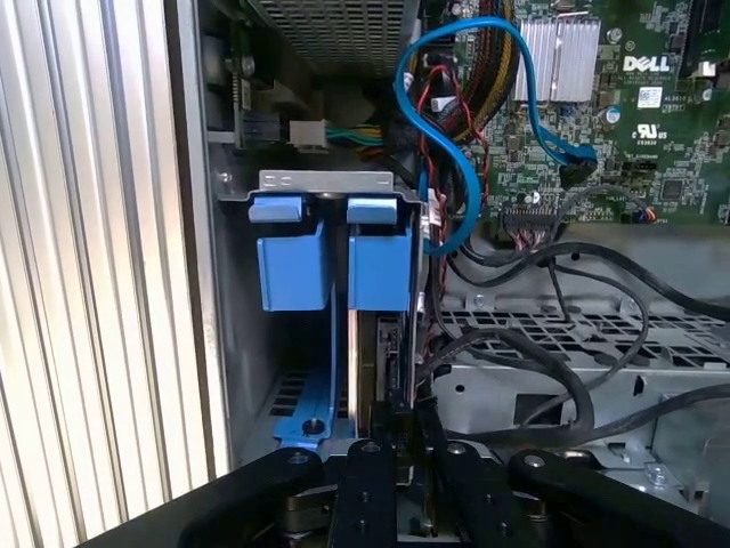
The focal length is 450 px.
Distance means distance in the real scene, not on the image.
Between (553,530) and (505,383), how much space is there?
0.137m

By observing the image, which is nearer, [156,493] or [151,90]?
[151,90]

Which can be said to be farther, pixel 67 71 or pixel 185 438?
pixel 185 438

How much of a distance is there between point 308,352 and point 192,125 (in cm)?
18.4

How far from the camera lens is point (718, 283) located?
0.301 metres

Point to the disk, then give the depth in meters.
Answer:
(376, 268), 0.153 meters

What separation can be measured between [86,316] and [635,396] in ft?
1.173

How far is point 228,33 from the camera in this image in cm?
15.0

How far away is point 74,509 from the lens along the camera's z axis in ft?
1.210

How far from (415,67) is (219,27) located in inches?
4.91

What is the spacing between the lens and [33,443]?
35.6 centimetres

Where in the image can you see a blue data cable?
(400, 80)

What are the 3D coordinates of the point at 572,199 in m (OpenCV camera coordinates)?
(0.127, -0.049, 0.273)

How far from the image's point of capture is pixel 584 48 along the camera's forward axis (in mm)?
251

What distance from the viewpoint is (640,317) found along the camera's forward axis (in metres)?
0.294

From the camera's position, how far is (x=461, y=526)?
81 mm

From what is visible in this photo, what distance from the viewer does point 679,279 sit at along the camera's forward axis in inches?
11.87

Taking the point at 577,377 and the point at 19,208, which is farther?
the point at 19,208

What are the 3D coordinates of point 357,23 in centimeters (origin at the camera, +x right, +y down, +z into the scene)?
(-0.2, -8.8, 15.4)
